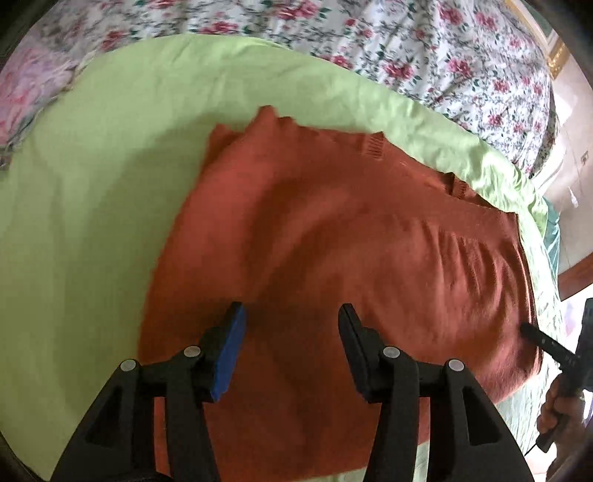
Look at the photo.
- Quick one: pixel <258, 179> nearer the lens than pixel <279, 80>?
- Yes.
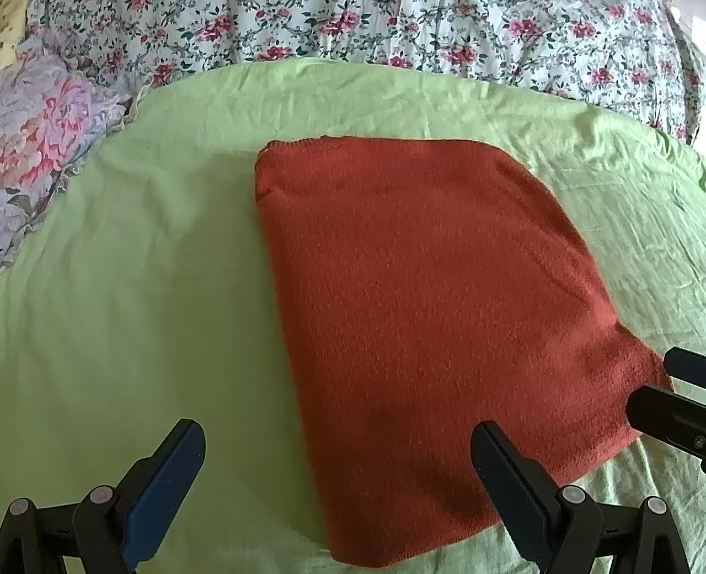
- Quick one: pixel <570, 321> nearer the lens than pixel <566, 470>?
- No.
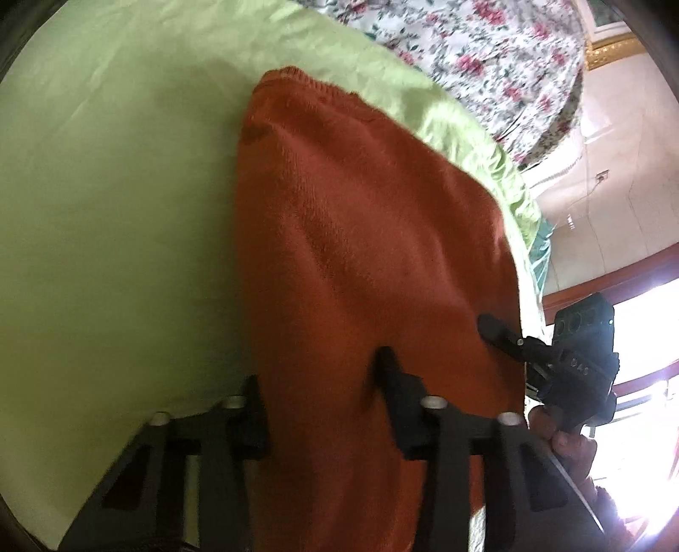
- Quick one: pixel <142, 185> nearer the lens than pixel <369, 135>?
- Yes.
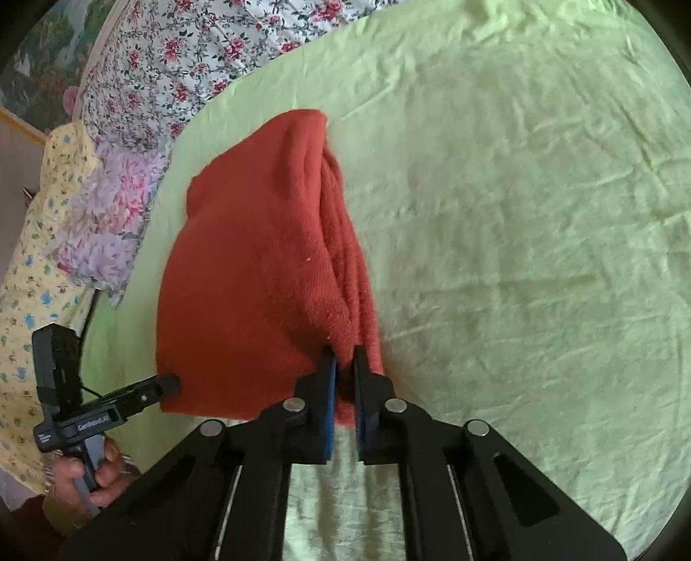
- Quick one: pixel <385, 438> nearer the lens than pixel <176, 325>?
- Yes.
